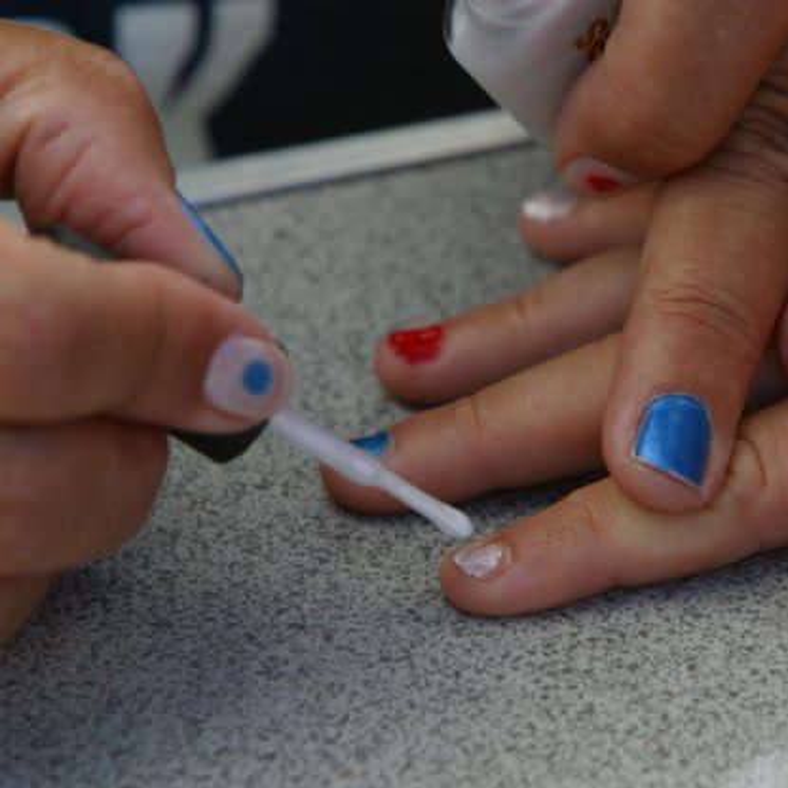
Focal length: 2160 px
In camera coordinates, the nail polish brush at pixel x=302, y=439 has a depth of 26cm.
